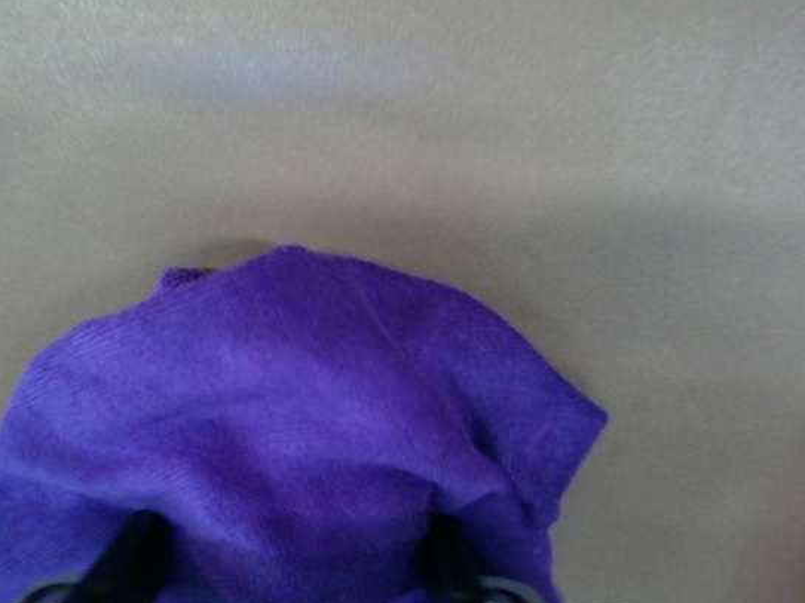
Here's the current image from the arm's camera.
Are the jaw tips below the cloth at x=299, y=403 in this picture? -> Yes.
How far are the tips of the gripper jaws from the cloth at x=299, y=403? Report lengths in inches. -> About 2.5 inches.
